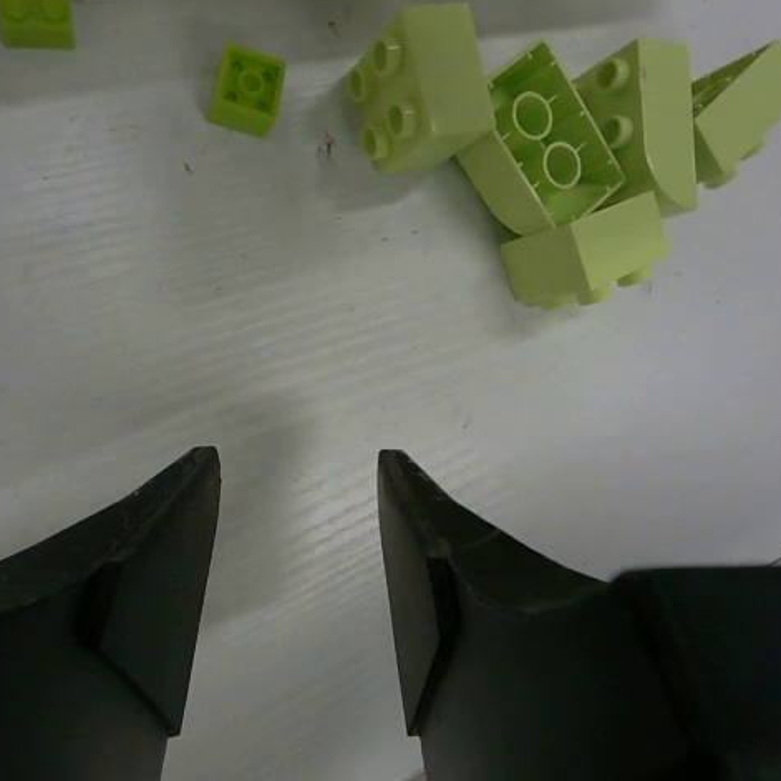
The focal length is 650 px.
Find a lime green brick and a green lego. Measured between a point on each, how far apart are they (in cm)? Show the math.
Lime green brick: pixel (635, 93), depth ≈ 17.9 cm
Green lego: pixel (544, 168), depth ≈ 17.8 cm
Difference in the image plane ≈ 3.4 cm
Depth difference = 17.9 − 17.8 = 0.1 cm
Distance = √(difference in the image plane² + depth difference²) = √(3.4² + 0.1²) = 3.4 cm
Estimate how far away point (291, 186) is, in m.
0.18
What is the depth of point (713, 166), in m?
0.19
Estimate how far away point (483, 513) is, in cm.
19.8
